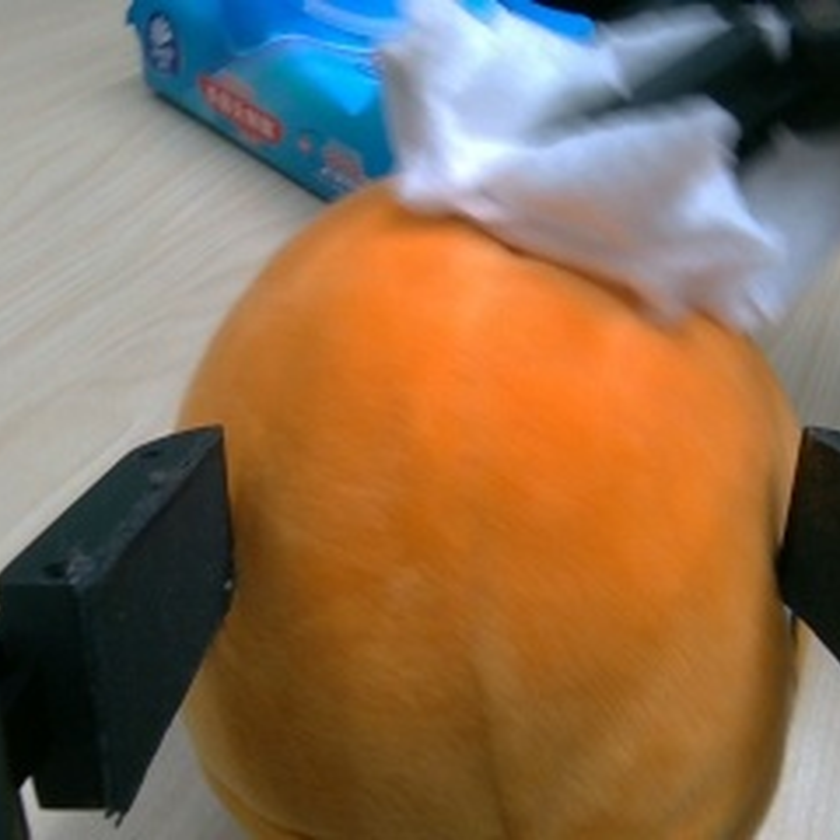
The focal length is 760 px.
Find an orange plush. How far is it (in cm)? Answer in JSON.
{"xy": [498, 663], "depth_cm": 8.0}
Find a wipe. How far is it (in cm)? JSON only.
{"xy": [617, 194], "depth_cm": 10.0}
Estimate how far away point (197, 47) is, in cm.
32.6
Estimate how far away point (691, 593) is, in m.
0.08
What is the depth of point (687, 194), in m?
0.10
